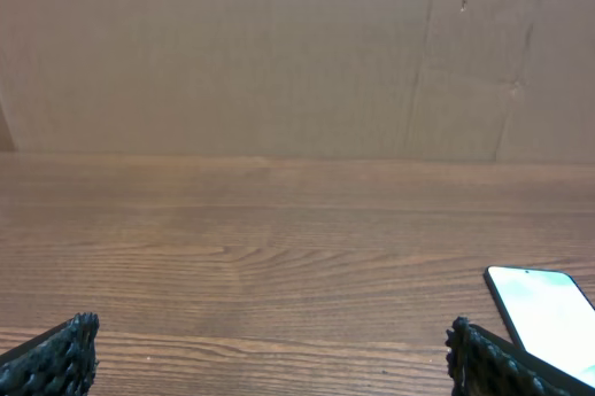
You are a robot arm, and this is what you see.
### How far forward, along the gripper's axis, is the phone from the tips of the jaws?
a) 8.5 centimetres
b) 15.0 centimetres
b

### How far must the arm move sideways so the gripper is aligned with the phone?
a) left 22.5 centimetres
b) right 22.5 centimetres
b

